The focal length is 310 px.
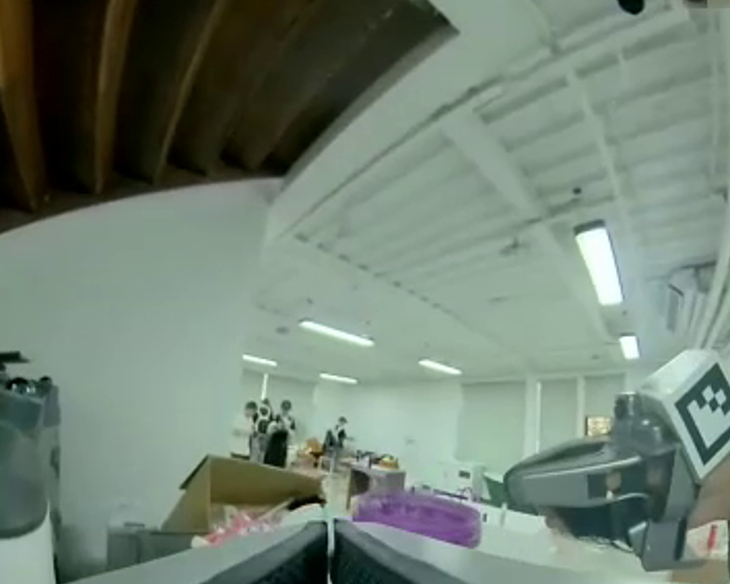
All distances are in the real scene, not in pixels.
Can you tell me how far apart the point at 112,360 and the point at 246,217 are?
1.06 m

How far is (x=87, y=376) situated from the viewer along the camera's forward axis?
954 mm

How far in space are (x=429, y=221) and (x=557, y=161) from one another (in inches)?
38.08

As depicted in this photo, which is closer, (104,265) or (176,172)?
(104,265)

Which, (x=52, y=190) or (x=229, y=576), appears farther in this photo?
(x=52, y=190)

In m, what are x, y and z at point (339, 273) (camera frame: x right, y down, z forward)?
(-0.239, -0.178, 2.976)

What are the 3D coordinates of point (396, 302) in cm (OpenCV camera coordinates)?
(36.5, 11.3, 360.4)

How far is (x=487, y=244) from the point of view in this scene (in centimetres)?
251.2

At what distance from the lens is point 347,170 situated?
168.8 cm

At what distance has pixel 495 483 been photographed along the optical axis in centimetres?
441.2

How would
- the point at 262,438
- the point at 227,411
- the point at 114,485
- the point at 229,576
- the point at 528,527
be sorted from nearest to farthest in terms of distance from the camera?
the point at 229,576, the point at 114,485, the point at 227,411, the point at 528,527, the point at 262,438

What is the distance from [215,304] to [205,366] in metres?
0.33

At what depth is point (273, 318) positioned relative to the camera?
14.470ft

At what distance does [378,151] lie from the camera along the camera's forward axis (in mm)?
1563

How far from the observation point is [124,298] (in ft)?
3.79

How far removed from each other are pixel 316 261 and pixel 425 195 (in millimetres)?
1116

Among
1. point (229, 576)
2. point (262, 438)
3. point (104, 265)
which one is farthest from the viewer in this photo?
point (262, 438)

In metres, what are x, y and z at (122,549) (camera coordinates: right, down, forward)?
(-0.744, 0.768, 0.568)

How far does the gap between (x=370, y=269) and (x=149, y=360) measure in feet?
7.46

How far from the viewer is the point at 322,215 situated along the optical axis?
244.3 cm

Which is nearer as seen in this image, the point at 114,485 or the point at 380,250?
the point at 114,485

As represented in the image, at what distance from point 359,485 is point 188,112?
491.6cm

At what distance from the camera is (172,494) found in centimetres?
105.7
